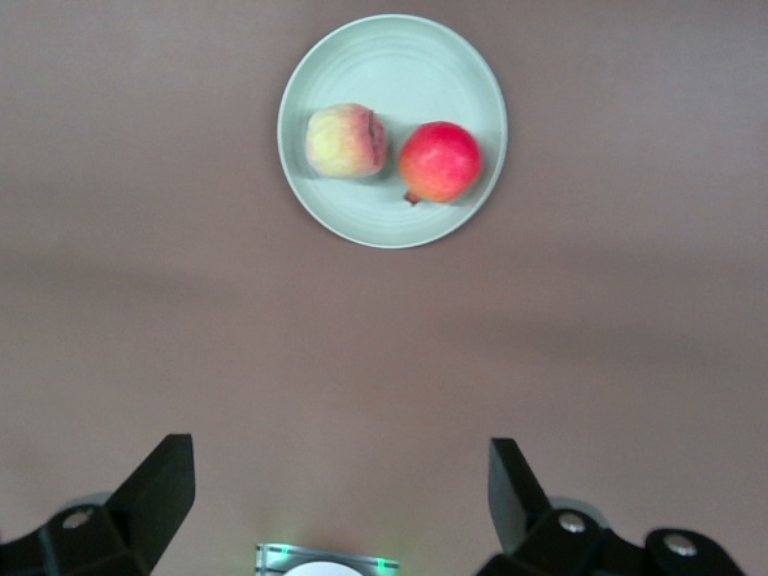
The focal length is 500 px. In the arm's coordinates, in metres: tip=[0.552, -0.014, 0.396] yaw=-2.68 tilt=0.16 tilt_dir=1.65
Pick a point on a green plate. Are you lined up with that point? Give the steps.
Green plate: pixel (394, 63)
Spot straight below the gripper: (387, 224)
Error right in the picture ≈ 0.007 m
Error up in the picture ≈ 0.163 m
Picture right, in the arm's axes = (cos(yaw), sin(yaw)) = (cos(-2.68), sin(-2.68)) = (-0.895, -0.445)
Picture up, in the arm's axes = (-sin(yaw), cos(yaw)) = (0.445, -0.895)
Move = error right × picture right + error up × picture up = 0.007 × (-0.895, -0.445) + 0.163 × (0.445, -0.895) = (0.066, -0.149) m
New position = tip + move = (0.552, -0.014) + (0.066, -0.149) = (0.618, -0.163) m
Distance to move = √(0.066² + (-0.149)²) = 0.163 m
Lined up (within 0.02 m)? 0.163 ≥ 0.02, so no
